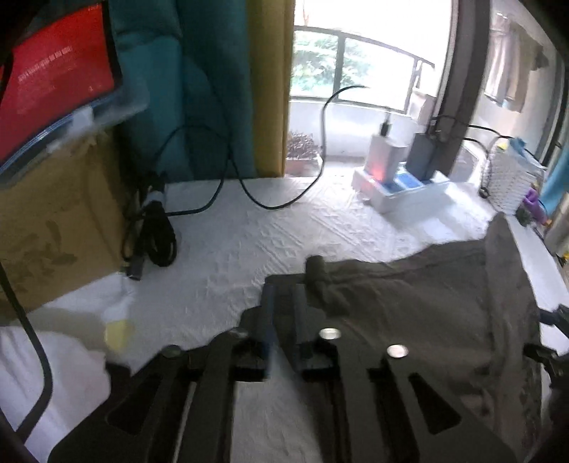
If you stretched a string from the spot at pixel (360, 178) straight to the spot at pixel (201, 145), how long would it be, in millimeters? 213mm.
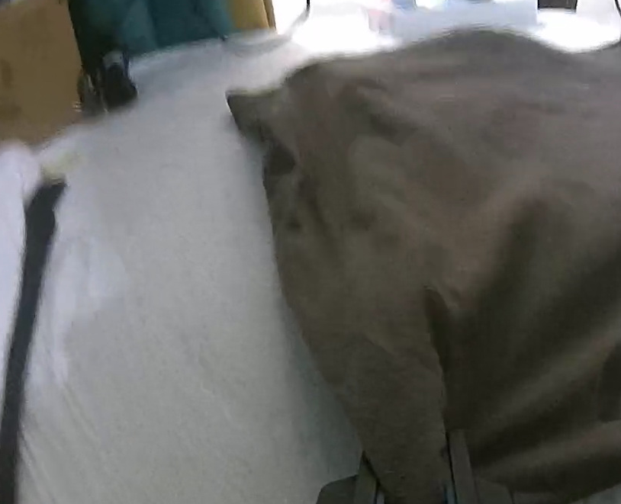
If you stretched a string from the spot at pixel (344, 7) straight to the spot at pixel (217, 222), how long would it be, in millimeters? 393mm.
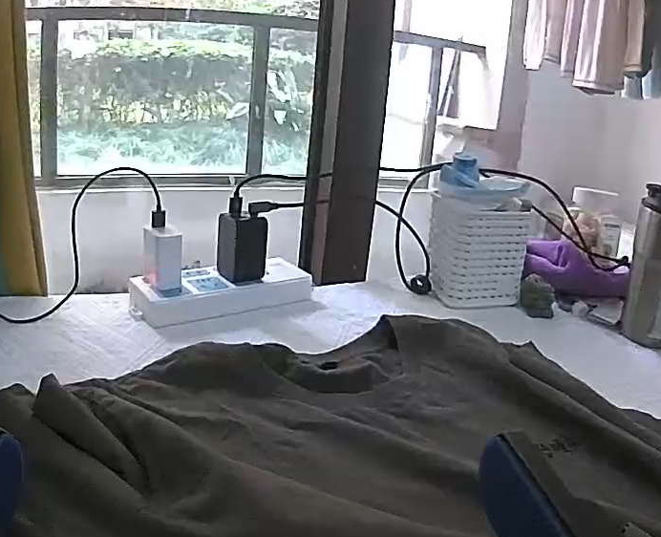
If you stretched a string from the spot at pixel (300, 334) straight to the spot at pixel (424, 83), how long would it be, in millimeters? 2045mm.
